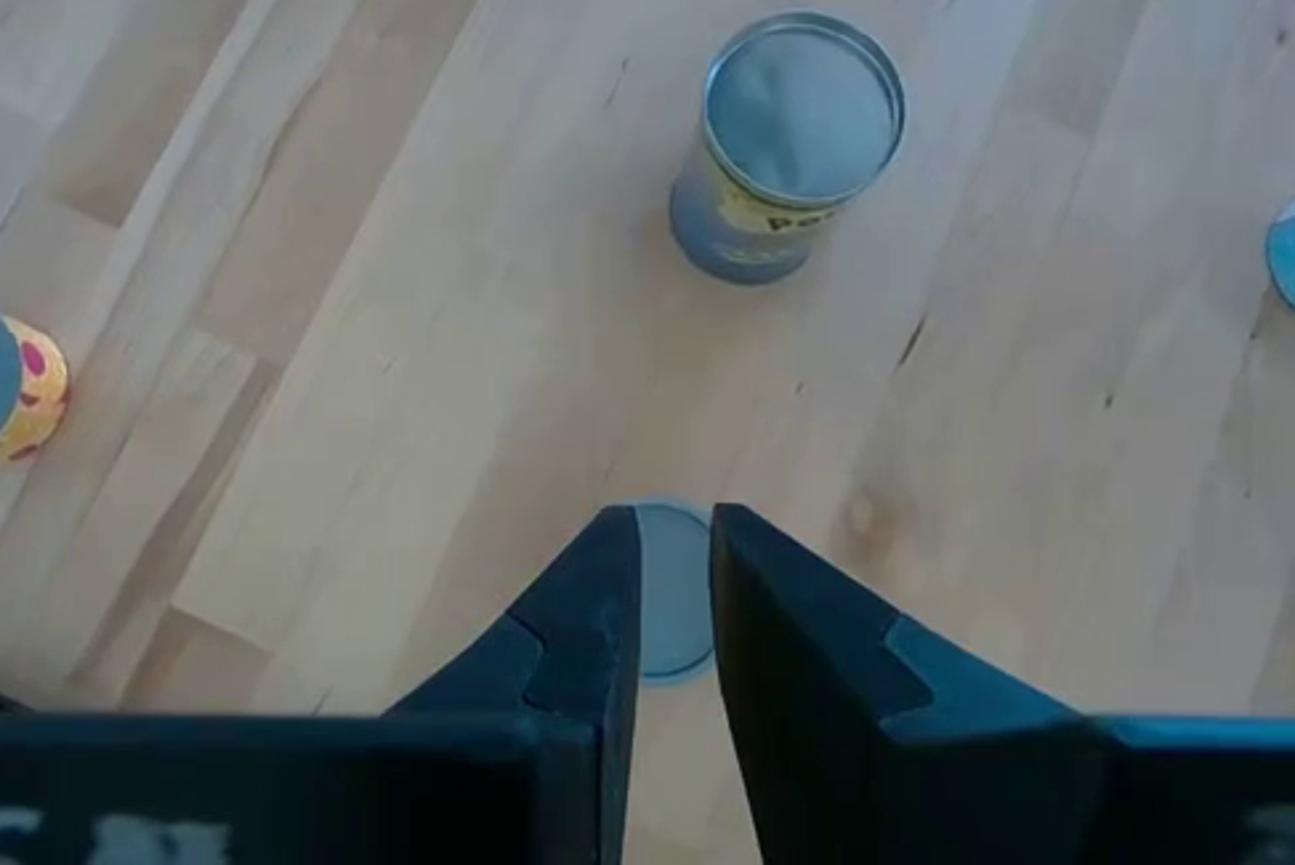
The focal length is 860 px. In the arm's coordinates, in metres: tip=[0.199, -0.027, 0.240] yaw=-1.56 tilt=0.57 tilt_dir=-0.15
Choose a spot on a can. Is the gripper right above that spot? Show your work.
Can: pixel (801, 123)
Going straight down, the gripper lands at: (551, 572)
Error right in the image ≈ 0.075 m
Error up in the image ≈ 0.143 m
Image right, in the arm's axes = (cos(yaw), sin(yaw)) = (cos(-1.56), sin(-1.56)) = (0.011, -1.000)
Image up, in the arm's axes = (-sin(yaw), cos(yaw)) = (1.000, 0.011)
Move = error right × image right + error up × image up = 0.075 × (0.011, -1.000) + 0.143 × (1.000, 0.011) = (0.144, -0.073) m
New position = tip + move = (0.199, -0.027) + (0.144, -0.073) = (0.343, -0.100) m
Length of the move = √(0.144² + (-0.073)²) = 0.161 m
Lined up (within 0.02 m)? 0.161 ≥ 0.02, so no
